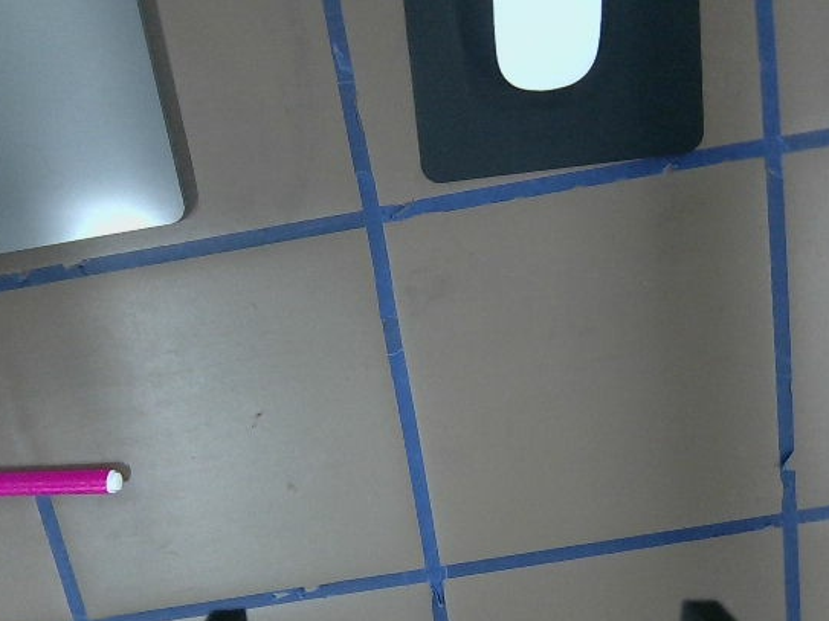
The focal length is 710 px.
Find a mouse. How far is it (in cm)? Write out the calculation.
Position in the image: (545, 41)
Edges: (495, 45), (599, 45)
Size in the image = 599 - 495 = 104 px
True size: about 5.6 cm
Depth = focal length * true size / size in the image = 710 * 5.6 / 104 = 38.2 cm
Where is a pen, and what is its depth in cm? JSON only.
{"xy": [23, 484], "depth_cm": 45.3}
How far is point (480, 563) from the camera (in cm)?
47.8
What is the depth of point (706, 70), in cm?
40.6
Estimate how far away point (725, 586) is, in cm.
48.2
